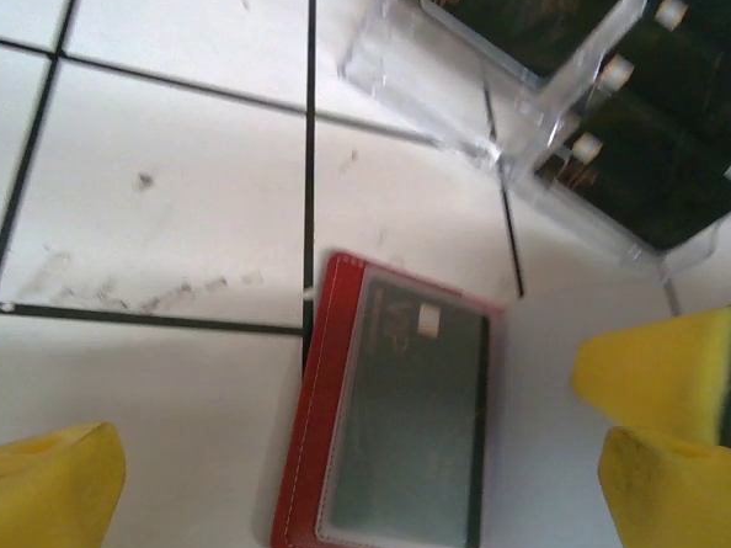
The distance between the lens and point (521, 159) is 0.256 m.
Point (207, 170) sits 0.185 m from the camera.
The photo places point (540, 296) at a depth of 0.225 m.
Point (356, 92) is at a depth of 0.230 m.
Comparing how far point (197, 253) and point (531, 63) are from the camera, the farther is point (531, 63).
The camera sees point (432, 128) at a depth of 0.240 m.
